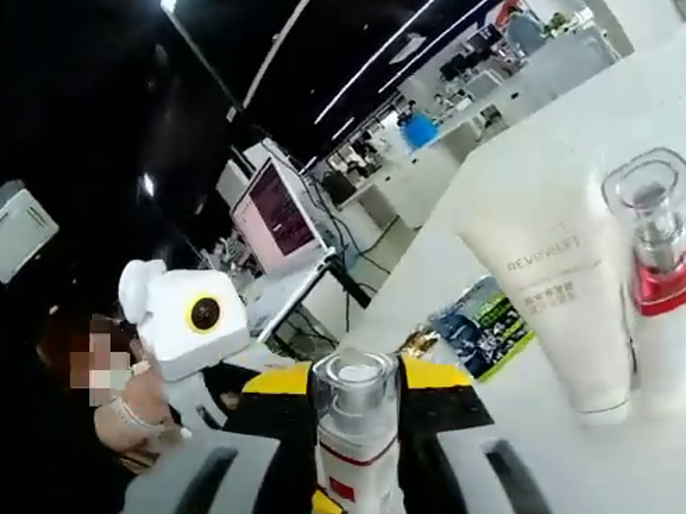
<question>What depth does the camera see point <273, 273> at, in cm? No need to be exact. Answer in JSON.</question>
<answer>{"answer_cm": 81}</answer>
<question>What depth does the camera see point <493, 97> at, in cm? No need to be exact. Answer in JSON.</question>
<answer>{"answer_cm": 201}</answer>
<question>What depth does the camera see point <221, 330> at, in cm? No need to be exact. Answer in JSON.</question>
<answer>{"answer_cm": 18}</answer>
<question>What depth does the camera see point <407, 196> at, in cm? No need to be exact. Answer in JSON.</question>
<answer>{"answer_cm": 292}</answer>
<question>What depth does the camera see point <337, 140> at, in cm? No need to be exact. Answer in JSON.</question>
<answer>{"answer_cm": 516}</answer>
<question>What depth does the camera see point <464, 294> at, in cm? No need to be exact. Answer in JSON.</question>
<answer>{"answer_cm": 39}</answer>
